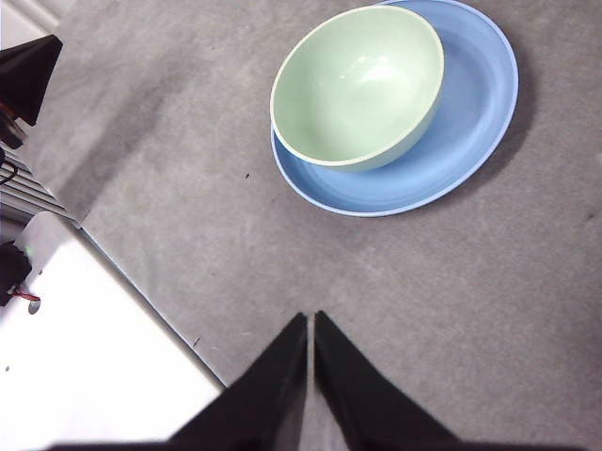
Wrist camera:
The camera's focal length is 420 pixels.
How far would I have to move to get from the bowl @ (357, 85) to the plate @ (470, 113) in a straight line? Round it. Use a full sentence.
Measured point to point, the bowl @ (357, 85) and the plate @ (470, 113) are 10 centimetres apart.
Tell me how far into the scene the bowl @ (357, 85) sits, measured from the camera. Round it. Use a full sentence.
The bowl @ (357, 85) sits 38 centimetres from the camera.
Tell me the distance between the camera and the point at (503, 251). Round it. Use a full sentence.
The depth of the point at (503, 251) is 29 centimetres.
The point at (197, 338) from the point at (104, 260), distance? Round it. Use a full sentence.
Measured in 3D, the distance from the point at (197, 338) to the point at (104, 260) is 16 centimetres.
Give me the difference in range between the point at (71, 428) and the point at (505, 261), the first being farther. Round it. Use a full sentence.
The difference in camera distance, the point at (71, 428) minus the point at (505, 261), is 11 centimetres.
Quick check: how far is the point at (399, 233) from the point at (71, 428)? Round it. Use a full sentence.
As the crow flies, the point at (399, 233) to the point at (71, 428) is 35 centimetres.
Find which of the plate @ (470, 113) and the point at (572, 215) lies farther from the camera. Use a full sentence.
Comparing how far the plate @ (470, 113) and the point at (572, 215) are from the camera, the farther is the plate @ (470, 113).
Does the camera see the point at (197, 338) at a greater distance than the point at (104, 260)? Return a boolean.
false
